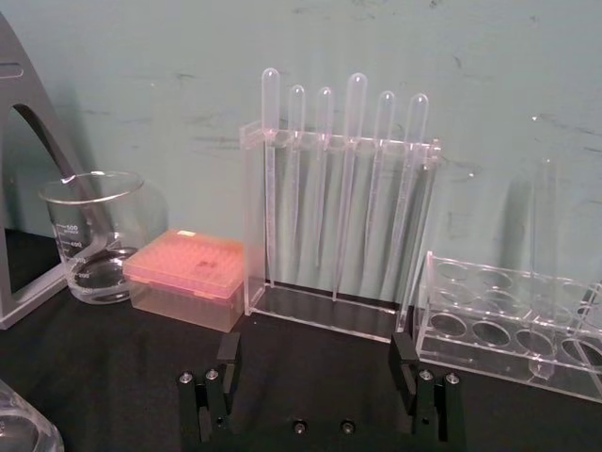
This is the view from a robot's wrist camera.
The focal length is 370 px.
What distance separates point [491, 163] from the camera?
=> 12.6 inches
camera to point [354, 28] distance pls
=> 12.0 inches
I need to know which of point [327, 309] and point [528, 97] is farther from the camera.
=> point [327, 309]
